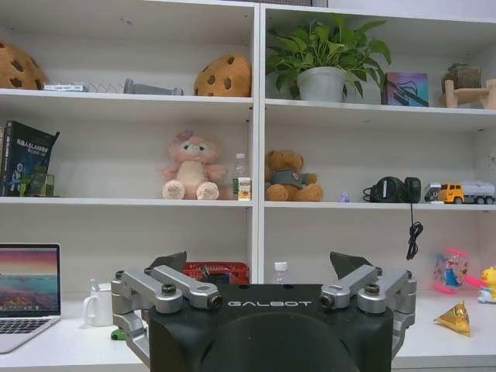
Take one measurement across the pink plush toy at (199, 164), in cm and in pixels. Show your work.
Physical span ≈ 17.9 cm
Edge pixels: (174, 164), (223, 165)
Span in the image = √((223 - 174)² + (165 - 164)²) = 49 px
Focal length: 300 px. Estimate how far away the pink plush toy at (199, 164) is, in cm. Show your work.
Distance from the camera = focal length · physical span / span in the image = 300 · 17.9 / 49 = 109.6 cm
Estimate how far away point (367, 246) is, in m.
1.258
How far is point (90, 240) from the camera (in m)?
1.154
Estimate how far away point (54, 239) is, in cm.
112.2
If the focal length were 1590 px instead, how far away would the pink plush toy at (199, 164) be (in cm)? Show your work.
Distance from the camera = focal length · physical span / span in the image = 1590 · 17.9 / 49 = 580.8 cm
